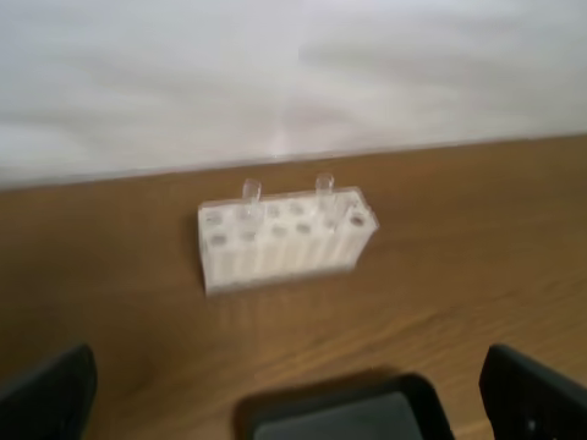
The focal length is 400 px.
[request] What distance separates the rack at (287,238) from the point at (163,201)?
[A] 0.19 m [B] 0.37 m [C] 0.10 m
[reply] [A]
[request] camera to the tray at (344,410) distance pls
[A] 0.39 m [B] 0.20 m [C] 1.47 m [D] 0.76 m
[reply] [A]
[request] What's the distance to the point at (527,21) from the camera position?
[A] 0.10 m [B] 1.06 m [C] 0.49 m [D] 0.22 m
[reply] [C]
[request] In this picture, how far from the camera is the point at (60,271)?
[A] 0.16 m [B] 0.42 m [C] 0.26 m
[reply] [B]
